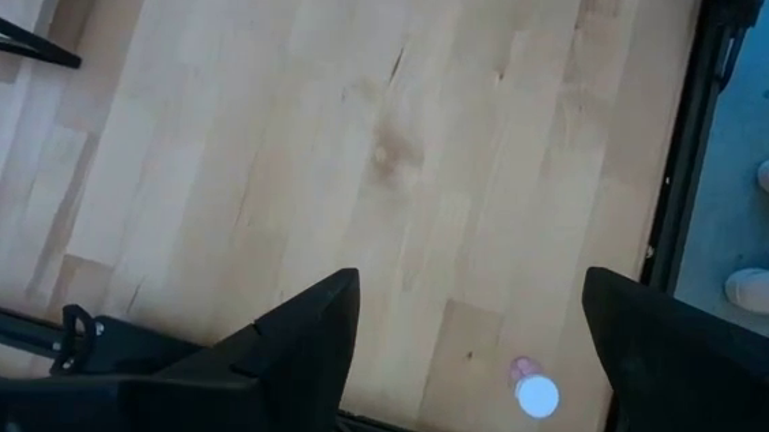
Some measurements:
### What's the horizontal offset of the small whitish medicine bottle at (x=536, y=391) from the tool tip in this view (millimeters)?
Approximately 63 millimeters right.

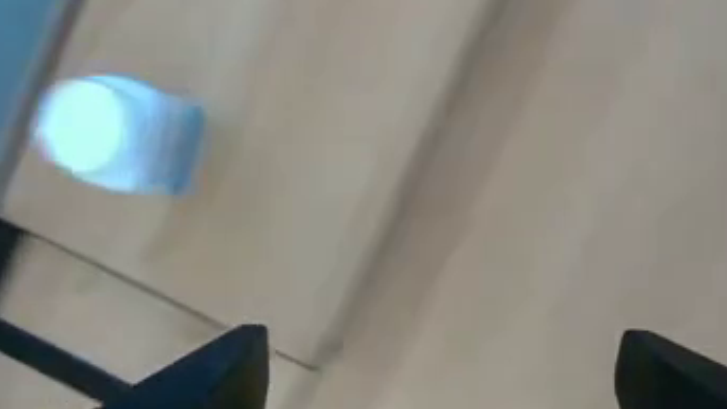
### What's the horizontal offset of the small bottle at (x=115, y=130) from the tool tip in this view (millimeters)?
Approximately 123 millimeters left.

